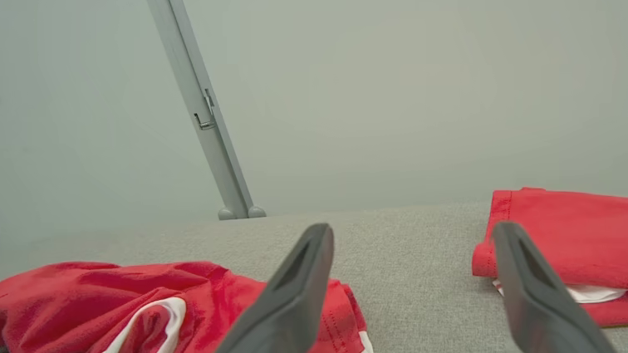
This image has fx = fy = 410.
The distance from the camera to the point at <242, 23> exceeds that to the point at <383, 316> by 0.454 m.
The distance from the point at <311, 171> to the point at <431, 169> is 0.230 m.
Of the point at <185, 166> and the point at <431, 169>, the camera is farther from the point at <185, 166>.
